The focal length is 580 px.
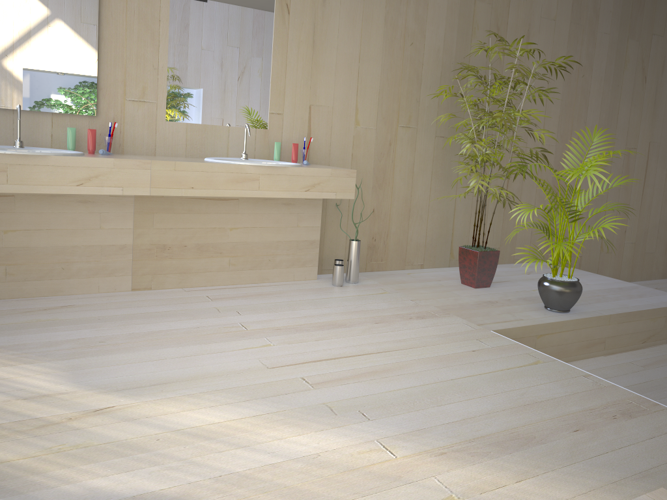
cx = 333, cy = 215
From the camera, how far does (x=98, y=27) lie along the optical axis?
3124 mm

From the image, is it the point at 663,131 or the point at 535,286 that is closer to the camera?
the point at 535,286

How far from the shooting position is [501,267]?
482cm

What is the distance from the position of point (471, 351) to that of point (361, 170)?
1763 millimetres

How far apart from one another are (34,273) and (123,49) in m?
1.31

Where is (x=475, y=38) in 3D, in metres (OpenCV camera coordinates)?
(1.09, -1.37, 4.45)

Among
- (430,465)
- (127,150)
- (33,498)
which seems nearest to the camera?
(33,498)

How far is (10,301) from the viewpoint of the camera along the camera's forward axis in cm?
297

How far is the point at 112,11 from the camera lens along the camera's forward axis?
3.17 m

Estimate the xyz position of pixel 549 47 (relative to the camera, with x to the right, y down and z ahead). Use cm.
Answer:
(182, -141, 486)

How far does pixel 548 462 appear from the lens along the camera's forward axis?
1.76m

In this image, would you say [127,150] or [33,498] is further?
[127,150]

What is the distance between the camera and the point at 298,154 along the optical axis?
3848 millimetres

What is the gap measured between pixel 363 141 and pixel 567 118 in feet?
6.99

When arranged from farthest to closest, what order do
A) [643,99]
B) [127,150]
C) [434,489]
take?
[643,99], [127,150], [434,489]

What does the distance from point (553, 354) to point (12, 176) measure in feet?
9.77

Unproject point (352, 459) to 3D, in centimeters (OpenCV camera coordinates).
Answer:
(6, 72, 170)

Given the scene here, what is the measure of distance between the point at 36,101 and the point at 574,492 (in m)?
2.98

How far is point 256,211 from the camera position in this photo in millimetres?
3614

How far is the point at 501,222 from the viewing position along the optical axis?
16.0 feet

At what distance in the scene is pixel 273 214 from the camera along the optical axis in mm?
3675

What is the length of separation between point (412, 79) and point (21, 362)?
3104mm

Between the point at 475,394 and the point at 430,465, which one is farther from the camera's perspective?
the point at 475,394
